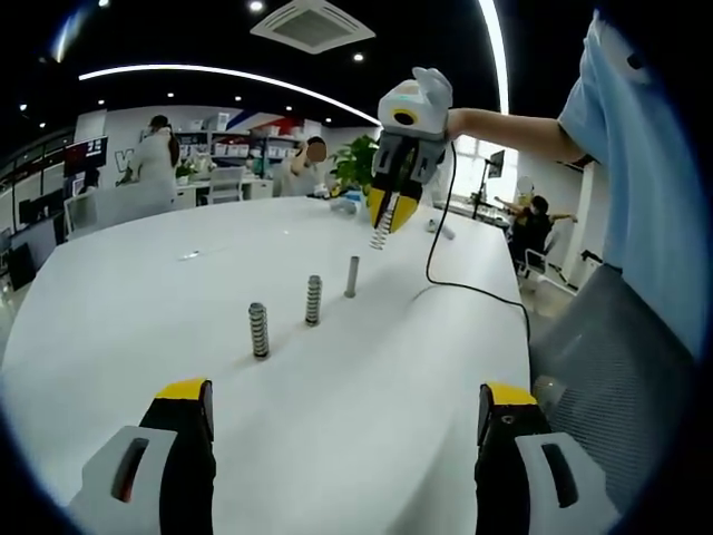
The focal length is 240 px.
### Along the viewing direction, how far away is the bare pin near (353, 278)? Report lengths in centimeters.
32.3 cm

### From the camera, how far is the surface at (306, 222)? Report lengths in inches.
28.9 in

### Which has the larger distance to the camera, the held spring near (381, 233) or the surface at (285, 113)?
The surface at (285, 113)

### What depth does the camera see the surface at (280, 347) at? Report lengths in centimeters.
22.4 cm

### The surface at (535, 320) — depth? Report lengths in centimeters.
85.2 cm

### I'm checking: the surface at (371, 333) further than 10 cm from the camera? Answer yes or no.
Yes

